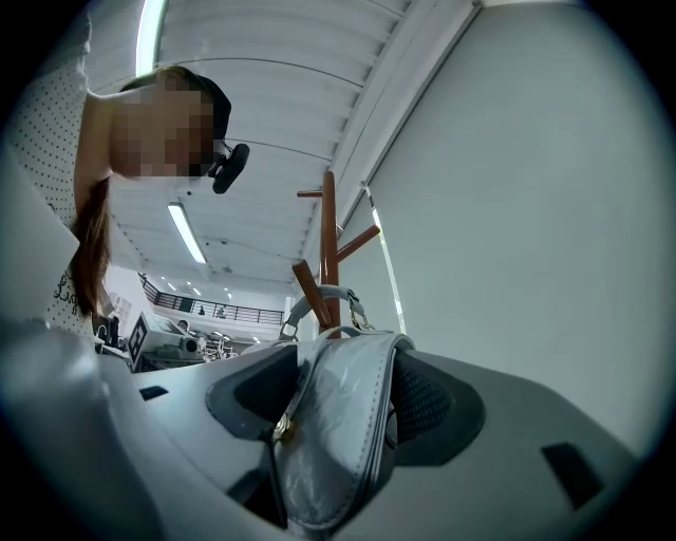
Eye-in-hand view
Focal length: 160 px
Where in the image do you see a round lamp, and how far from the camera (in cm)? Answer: Not visible
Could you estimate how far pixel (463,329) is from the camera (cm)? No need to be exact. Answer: 42 cm
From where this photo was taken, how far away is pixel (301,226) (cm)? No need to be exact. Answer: 200 cm
